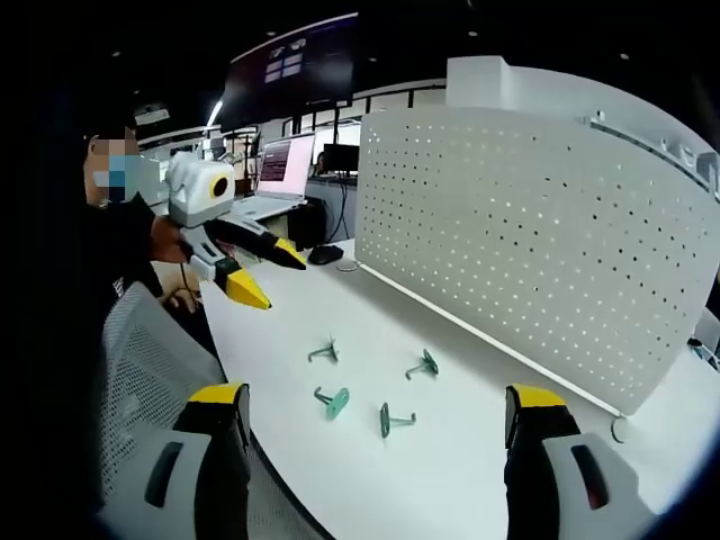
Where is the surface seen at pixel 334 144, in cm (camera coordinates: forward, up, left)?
(259.8, 162.1, 47.4)

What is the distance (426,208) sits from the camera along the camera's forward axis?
0.401 m

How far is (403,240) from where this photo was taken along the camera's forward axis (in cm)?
46.5

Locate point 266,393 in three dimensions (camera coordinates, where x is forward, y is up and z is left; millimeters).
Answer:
(259, -152, 138)

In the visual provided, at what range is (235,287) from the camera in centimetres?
18.1

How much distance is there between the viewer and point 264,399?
0.250m

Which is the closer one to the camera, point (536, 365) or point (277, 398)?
point (277, 398)

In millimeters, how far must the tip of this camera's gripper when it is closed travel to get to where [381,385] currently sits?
187

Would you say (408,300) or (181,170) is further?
(408,300)

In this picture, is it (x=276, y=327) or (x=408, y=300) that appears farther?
(x=408, y=300)

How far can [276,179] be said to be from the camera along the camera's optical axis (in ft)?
2.621

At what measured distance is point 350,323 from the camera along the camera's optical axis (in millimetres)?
404

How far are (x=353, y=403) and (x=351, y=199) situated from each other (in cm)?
232.2

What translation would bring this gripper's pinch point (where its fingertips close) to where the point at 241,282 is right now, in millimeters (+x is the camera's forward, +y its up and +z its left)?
(54, 49, 124)

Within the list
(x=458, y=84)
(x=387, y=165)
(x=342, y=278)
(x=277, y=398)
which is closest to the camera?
(x=277, y=398)

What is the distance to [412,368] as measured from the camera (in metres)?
0.318

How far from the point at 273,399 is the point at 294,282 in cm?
29.9

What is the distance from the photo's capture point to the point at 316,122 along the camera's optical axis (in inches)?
197.85

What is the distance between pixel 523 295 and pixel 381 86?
15.197 feet

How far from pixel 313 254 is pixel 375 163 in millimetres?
286

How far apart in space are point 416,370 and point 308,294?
0.269 m

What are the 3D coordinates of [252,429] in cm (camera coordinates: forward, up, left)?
(20.9, -17.9, 14.0)

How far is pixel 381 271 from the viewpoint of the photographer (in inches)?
21.34

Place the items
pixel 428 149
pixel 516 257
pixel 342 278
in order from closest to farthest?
pixel 516 257 < pixel 428 149 < pixel 342 278

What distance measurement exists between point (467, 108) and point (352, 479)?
19.71 inches

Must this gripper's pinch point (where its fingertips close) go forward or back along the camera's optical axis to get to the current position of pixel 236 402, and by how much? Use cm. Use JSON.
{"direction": "back", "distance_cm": 5.1}

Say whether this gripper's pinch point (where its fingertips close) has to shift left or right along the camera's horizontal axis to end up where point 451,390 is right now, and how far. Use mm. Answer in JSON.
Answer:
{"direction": "right", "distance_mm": 95}
